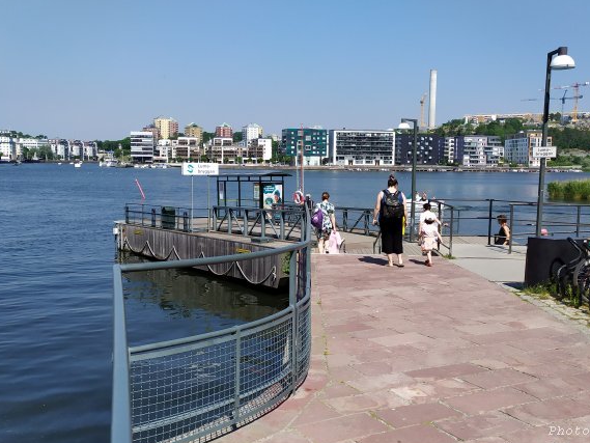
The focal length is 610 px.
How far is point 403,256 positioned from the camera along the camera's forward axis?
13322mm

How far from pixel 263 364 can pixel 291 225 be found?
13.6 metres

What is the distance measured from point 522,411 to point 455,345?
6.01 feet

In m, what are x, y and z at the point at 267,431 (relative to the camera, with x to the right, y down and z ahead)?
(-0.20, 1.51, 4.38)

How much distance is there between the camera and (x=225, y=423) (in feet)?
14.2

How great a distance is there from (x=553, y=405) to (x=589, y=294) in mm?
4011

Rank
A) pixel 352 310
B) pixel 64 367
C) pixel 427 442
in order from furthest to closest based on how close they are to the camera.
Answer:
pixel 64 367 → pixel 352 310 → pixel 427 442

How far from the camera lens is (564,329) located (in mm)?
7408

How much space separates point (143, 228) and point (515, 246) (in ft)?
48.0

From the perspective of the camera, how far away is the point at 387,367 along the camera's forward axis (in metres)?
5.90

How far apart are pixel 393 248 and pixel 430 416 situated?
6886mm

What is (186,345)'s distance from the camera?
13.4 ft

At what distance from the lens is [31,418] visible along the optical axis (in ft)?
28.5

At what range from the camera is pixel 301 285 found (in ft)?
18.4

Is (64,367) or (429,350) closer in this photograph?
(429,350)

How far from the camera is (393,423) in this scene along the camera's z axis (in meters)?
4.56

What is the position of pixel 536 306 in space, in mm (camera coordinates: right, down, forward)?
(3404, 1199, 8621)

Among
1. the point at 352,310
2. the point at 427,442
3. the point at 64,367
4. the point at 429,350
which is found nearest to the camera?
the point at 427,442

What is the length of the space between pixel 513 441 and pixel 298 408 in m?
1.60

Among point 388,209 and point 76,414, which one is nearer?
point 76,414

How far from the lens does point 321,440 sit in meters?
4.25

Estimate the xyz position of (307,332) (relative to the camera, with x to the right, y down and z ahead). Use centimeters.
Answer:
(11, 102, 560)

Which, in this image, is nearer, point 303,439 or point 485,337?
point 303,439
